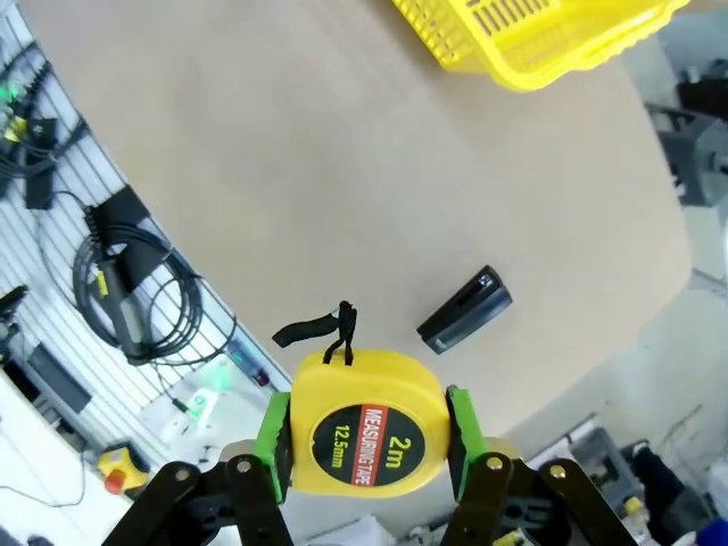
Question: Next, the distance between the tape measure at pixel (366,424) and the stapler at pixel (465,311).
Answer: 35 cm

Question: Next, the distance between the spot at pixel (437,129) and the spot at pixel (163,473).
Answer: 42 cm

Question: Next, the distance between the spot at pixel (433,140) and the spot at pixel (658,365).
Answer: 211 cm

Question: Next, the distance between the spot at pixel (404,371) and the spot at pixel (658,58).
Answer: 198 cm

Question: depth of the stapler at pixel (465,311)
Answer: 45 cm

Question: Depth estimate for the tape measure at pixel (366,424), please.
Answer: 12 cm

